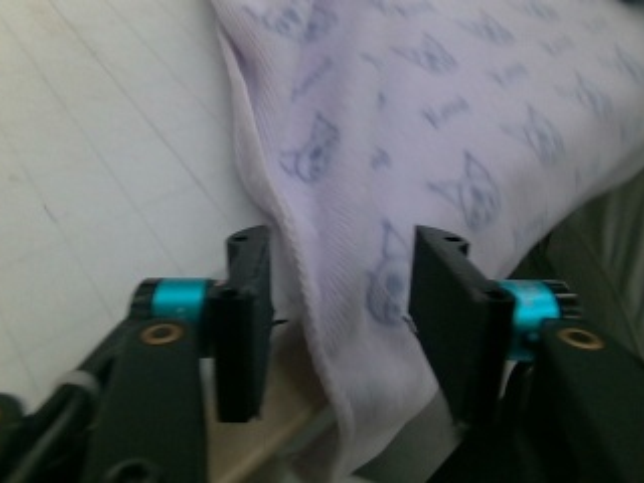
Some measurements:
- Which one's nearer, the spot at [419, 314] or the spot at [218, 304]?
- The spot at [218, 304]
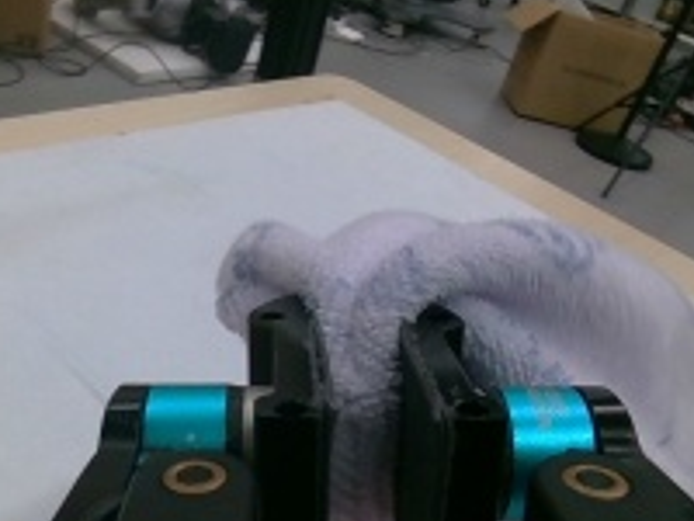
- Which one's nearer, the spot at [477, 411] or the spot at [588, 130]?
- The spot at [477, 411]
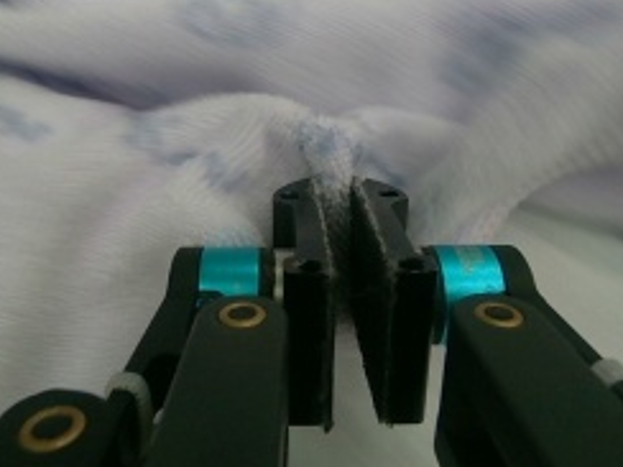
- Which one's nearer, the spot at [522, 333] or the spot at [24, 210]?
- The spot at [522, 333]
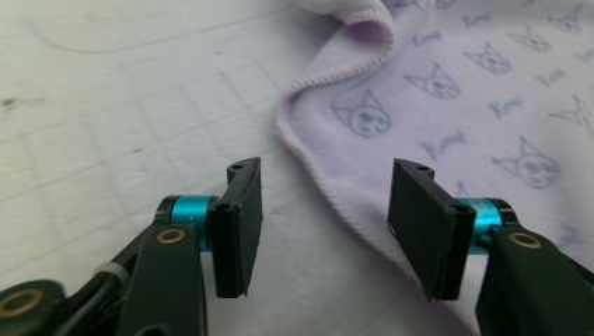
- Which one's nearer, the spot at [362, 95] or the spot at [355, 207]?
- The spot at [355, 207]
